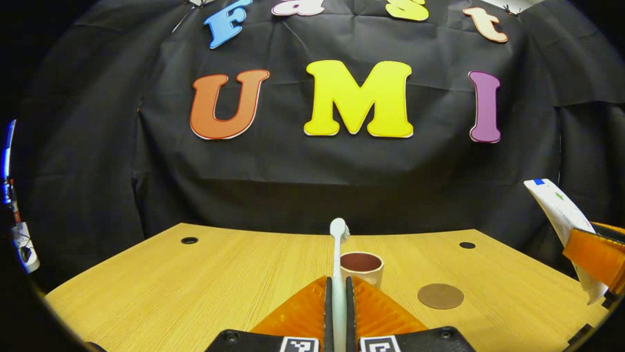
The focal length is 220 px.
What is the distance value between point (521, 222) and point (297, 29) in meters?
1.17

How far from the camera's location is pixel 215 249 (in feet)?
1.64

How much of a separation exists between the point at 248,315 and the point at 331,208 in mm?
431

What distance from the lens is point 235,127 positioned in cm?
66.4

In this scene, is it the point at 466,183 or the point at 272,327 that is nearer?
the point at 272,327

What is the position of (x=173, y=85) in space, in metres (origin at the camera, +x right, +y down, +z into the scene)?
(-0.537, -0.390, 0.643)

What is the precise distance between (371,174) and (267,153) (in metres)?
0.32

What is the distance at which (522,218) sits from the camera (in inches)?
20.71

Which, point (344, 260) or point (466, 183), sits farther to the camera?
point (466, 183)

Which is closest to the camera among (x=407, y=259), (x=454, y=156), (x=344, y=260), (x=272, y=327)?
(x=272, y=327)

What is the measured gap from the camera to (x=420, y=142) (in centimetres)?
59.6

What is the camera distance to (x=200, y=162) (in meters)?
0.66

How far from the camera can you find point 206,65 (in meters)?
0.66

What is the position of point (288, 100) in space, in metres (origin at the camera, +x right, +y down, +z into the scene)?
(-0.079, -0.268, 0.657)

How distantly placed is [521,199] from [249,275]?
2.995 ft

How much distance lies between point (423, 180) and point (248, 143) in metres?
0.55

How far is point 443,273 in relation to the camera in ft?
1.20

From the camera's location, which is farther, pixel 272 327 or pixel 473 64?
pixel 473 64

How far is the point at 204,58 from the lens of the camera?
0.66m

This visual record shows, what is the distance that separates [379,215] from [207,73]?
821 millimetres

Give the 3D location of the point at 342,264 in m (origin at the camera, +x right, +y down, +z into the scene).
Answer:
(0.044, 0.157, 0.317)

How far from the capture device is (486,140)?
54.4 cm

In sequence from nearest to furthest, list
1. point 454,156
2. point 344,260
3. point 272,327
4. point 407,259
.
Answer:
1. point 272,327
2. point 344,260
3. point 407,259
4. point 454,156
